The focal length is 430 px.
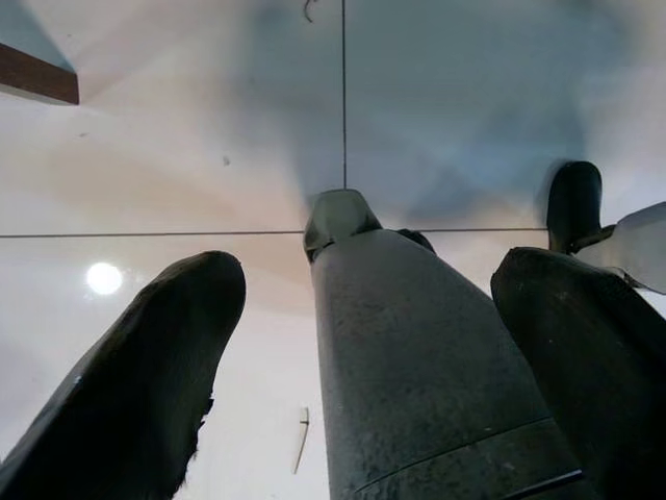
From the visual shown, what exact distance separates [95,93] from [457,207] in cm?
50.8

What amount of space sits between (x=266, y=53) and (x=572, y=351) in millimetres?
562

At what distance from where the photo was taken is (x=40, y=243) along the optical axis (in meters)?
0.58

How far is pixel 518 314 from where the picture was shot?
94 mm

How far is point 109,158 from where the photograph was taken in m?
0.56

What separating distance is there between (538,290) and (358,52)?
53.7 cm

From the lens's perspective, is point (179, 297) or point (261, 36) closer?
point (179, 297)

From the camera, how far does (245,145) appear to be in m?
0.56

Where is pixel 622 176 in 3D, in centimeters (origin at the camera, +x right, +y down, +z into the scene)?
(40.0, -10.7, 59.4)

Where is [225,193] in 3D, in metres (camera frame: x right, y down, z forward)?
(-0.155, -0.080, 0.573)

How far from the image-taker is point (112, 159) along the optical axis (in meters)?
0.56

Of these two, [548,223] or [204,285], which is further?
[548,223]

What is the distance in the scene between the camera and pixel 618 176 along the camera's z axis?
1.948ft

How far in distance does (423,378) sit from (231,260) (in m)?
0.06

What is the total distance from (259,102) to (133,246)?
0.26 meters

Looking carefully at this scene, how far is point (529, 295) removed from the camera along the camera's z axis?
0.09 meters

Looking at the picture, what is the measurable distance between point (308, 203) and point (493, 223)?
0.26 metres

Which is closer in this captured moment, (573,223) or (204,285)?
(204,285)

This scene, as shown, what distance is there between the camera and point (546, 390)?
0.277 ft

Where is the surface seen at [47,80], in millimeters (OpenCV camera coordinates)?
(-328, -192, 468)

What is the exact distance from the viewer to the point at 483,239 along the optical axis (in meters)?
0.60
